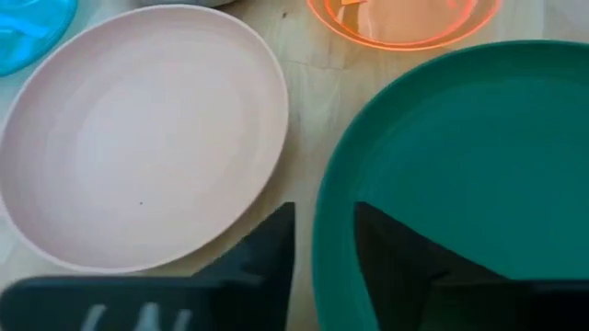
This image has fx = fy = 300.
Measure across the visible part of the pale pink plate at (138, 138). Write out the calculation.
True span ~ 21.0 cm
Opposite edges: (19, 231), (267, 45)
Apparent span = sqrt((267 - 19)**2 + (231 - 45)**2) = 310 px
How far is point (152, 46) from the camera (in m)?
0.263
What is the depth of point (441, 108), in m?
0.201
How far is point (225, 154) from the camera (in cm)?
21.8
